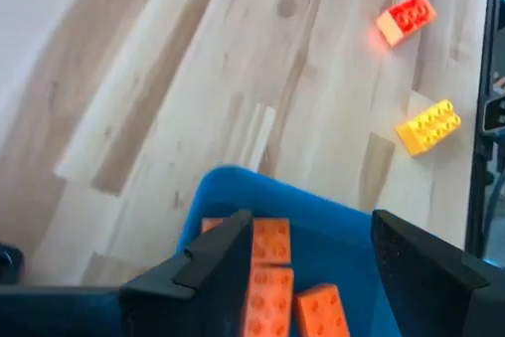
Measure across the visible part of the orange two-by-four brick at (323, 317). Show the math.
True size ~ 3.4 cm
Edge pixels: (298, 323), (343, 313)
Size in the image = sqrt((343 - 298)**2 + (323 - 313)**2) = 46 px
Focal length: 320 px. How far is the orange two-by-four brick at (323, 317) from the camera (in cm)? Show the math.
Depth = focal length * true size / size in the image = 320 * 3.4 / 46 = 23.7 cm
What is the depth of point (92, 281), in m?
0.209
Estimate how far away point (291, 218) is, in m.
0.259
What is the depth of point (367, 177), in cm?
30.1
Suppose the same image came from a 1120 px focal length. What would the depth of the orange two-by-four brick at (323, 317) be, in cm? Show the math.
Depth = focal length * true size / size in the image = 1120 * 3.4 / 46 = 82.8 cm
